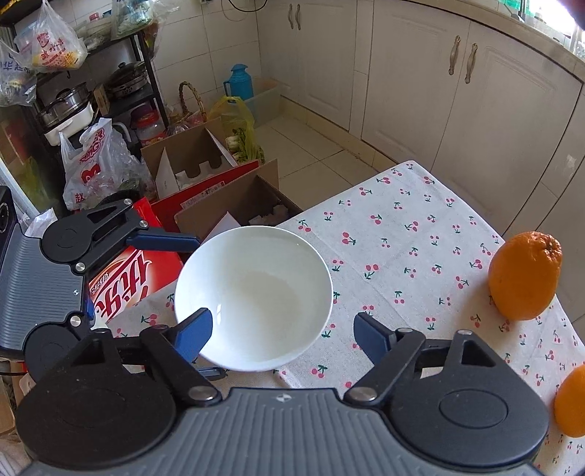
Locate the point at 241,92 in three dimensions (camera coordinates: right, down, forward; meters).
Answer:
(-0.223, -0.849, 1.275)

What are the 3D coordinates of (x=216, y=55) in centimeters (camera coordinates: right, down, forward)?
(-37.7, -110.0, 121.4)

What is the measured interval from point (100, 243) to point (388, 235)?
0.260 m

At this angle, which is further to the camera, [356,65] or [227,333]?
[356,65]

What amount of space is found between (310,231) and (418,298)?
12.5 cm

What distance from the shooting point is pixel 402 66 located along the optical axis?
2.385 ft

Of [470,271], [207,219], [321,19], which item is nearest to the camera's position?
[470,271]

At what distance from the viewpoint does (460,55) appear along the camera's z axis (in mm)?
519

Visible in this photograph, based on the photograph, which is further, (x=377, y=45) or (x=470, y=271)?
(x=377, y=45)

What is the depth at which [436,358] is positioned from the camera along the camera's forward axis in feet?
0.256

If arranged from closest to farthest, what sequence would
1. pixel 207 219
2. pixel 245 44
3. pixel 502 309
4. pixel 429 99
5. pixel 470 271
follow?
pixel 502 309 → pixel 470 271 → pixel 207 219 → pixel 429 99 → pixel 245 44

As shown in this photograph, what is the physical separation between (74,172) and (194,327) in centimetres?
112.5

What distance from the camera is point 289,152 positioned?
1278 mm

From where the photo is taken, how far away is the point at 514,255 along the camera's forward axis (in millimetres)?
176

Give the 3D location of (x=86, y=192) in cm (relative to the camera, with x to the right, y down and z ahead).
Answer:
(-78.1, -23.2, 86.1)

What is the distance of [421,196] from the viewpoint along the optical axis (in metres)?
0.297

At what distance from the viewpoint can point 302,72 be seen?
1177mm

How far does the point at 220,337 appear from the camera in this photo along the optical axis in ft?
0.556

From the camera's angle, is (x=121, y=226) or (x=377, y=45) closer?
(x=121, y=226)

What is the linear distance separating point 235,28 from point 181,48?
0.324 metres

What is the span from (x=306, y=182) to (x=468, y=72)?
798 millimetres

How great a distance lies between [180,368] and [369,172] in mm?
1234

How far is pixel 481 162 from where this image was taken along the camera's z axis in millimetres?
681
